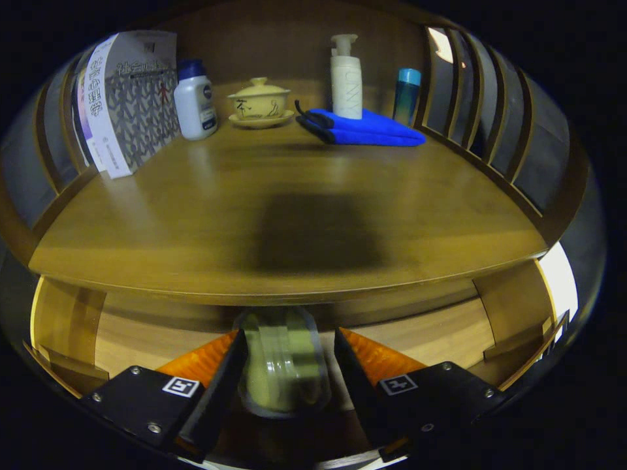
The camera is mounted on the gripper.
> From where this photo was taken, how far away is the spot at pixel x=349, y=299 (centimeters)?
Depth: 8.7 cm.
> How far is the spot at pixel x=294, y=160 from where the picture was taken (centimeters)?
Roughly 16.7 cm from the viewpoint.
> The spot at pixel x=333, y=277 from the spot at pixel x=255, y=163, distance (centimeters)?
My estimate is 12.6 cm.
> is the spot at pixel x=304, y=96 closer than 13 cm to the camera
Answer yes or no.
No.
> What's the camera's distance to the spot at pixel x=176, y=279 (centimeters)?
7.9 cm or so.
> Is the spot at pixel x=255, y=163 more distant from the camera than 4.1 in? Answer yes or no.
Yes.
